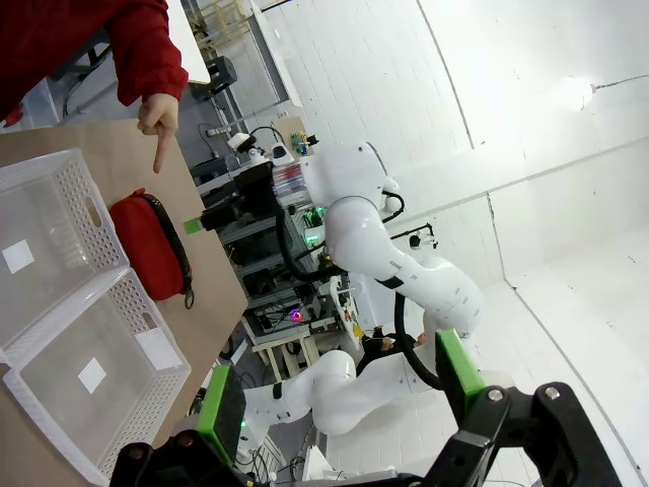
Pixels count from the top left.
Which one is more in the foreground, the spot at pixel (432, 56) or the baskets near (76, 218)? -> The baskets near (76, 218)
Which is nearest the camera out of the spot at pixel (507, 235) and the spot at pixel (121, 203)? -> The spot at pixel (121, 203)
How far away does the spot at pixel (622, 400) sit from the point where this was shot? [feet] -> 6.3 ft
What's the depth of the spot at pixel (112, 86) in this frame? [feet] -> 3.3 ft
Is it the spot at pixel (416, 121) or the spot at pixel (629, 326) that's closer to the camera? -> The spot at pixel (629, 326)
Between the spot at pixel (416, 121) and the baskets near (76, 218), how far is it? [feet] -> 12.2 ft
